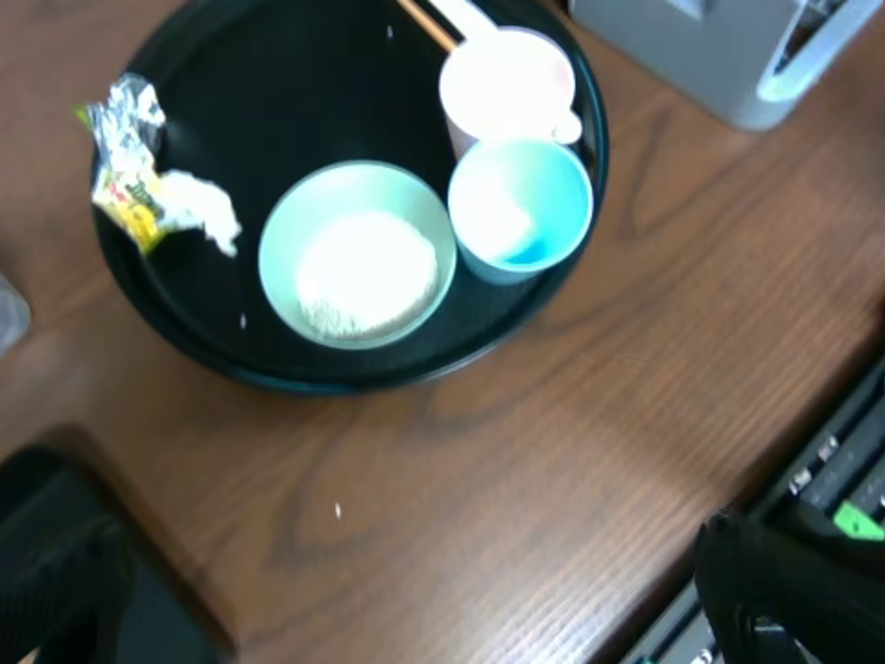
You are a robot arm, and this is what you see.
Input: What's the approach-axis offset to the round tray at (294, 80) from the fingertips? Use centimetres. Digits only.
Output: 42.1
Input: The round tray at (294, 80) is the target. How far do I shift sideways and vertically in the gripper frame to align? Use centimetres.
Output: left by 9.3 / up by 4.5
